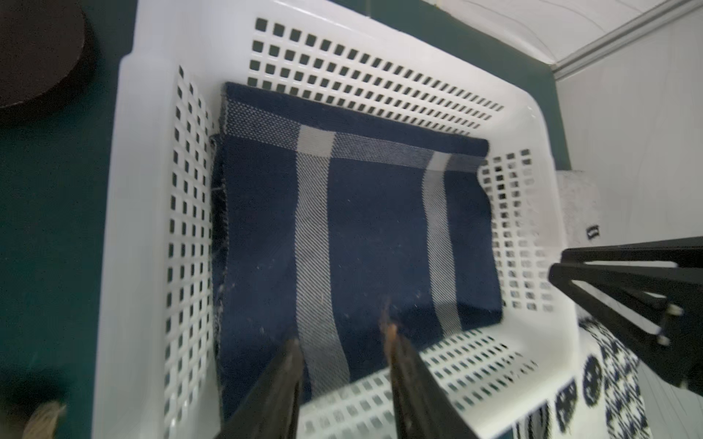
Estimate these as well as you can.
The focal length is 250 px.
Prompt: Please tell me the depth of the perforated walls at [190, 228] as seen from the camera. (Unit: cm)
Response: Looks like 13.1 cm.

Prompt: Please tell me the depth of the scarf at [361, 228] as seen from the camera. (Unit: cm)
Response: Looks like 21.7 cm.

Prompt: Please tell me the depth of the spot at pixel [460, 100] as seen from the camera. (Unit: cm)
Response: Looks like 23.0 cm.

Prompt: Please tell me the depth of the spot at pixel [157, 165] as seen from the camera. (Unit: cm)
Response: Looks like 10.2 cm.

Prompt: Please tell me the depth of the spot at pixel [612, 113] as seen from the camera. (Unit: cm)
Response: Looks like 48.5 cm.

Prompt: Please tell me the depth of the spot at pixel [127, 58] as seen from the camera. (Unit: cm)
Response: Looks like 10.1 cm.

